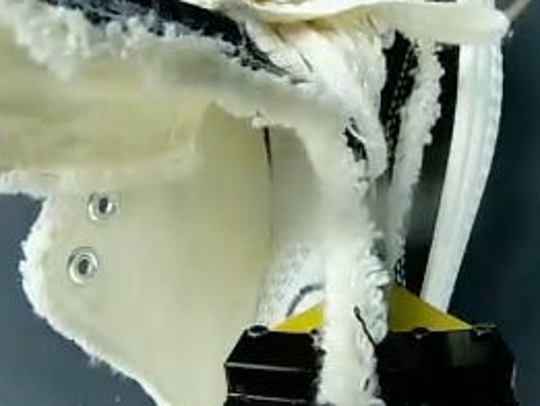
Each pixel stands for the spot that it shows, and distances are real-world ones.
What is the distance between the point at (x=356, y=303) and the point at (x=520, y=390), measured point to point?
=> 0.188 m
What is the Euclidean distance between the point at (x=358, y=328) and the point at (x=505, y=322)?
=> 0.159 m
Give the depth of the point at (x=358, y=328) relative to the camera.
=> 0.087 m
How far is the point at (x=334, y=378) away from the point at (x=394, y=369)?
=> 0.012 m
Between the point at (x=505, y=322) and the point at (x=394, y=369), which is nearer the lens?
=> The point at (x=394, y=369)
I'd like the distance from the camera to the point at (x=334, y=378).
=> 0.081 m
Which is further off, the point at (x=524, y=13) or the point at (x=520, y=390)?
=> The point at (x=520, y=390)
